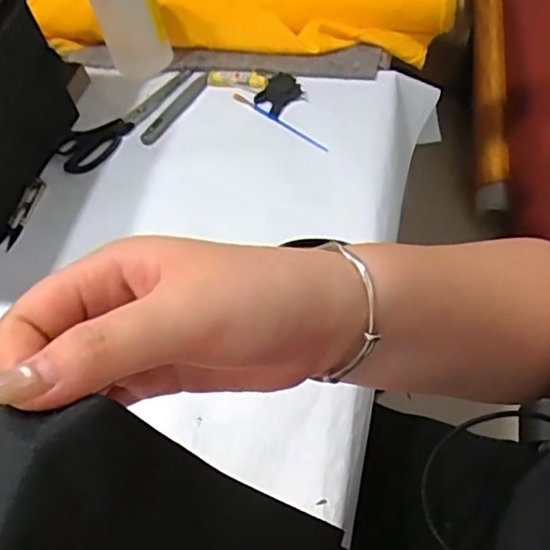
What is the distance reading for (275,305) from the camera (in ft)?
0.734

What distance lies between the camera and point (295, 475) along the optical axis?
1.536 feet

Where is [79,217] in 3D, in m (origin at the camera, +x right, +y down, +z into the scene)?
(-0.215, -0.059, 0.723)

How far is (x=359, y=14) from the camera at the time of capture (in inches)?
31.77

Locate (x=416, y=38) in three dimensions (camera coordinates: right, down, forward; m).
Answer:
(0.200, -0.319, 0.840)

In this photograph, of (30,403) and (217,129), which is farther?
(217,129)

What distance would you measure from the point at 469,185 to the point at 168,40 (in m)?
0.888

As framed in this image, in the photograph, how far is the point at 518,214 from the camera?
1550 millimetres

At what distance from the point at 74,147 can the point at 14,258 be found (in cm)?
16.4

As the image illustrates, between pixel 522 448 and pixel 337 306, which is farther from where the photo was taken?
pixel 522 448

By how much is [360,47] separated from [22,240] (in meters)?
0.488

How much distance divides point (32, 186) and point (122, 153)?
0.350 ft

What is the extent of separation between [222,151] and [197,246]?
1.687 ft

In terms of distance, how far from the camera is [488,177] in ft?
4.877

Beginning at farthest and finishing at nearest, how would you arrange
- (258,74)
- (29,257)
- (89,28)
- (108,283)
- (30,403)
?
1. (89,28)
2. (258,74)
3. (29,257)
4. (108,283)
5. (30,403)

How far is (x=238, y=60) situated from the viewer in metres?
0.858

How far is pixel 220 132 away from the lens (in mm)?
751

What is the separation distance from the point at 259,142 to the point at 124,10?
9.84 inches

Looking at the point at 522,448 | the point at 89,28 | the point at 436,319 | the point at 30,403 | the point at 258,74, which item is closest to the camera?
the point at 30,403

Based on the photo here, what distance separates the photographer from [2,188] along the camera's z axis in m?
0.702

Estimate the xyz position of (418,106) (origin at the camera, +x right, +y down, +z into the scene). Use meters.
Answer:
(0.202, -0.228, 0.833)

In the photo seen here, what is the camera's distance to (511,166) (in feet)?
4.908
